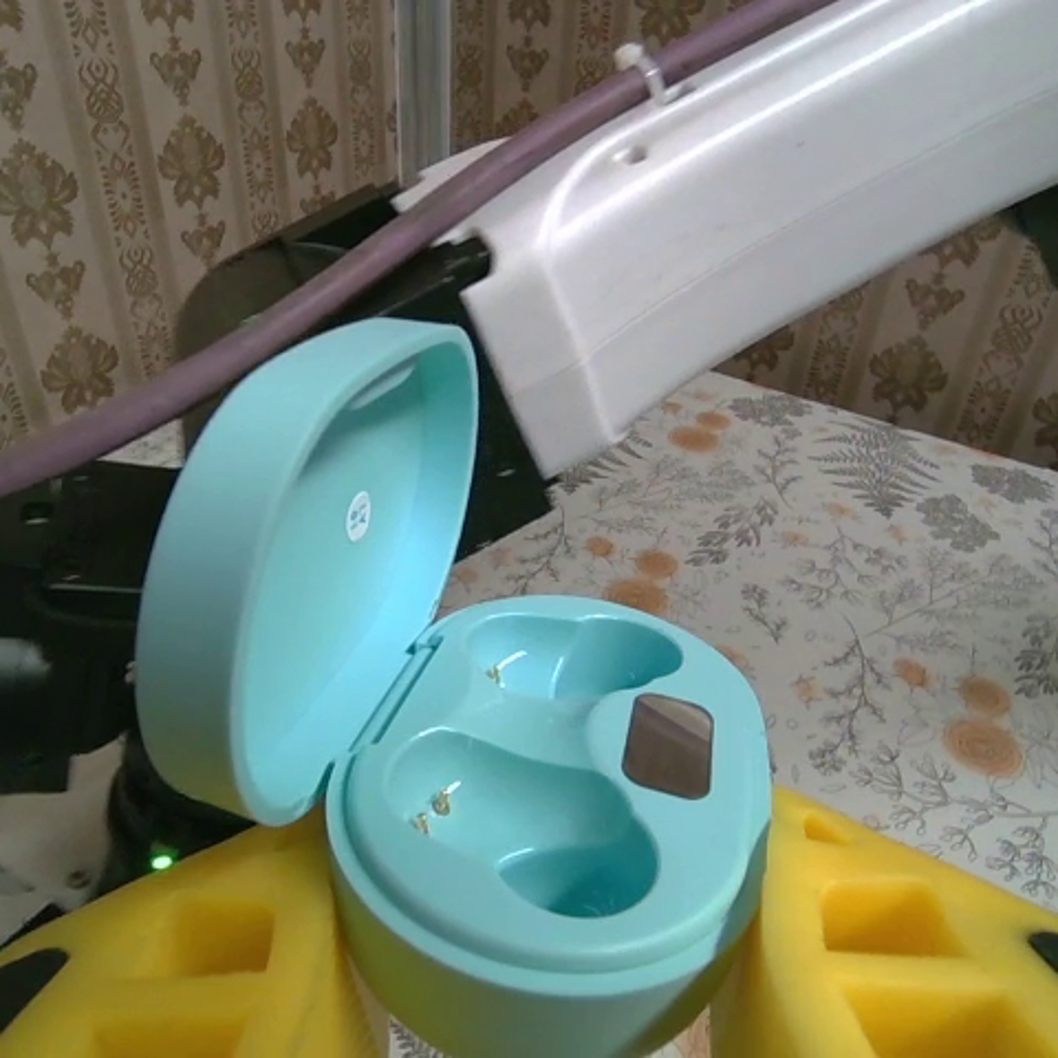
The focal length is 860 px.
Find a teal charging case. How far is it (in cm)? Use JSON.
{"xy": [536, 770], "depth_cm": 8.1}
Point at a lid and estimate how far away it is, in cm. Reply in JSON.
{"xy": [316, 508], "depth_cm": 8.5}
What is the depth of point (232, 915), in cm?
6.9
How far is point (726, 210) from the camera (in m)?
0.167
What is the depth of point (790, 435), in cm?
71.4
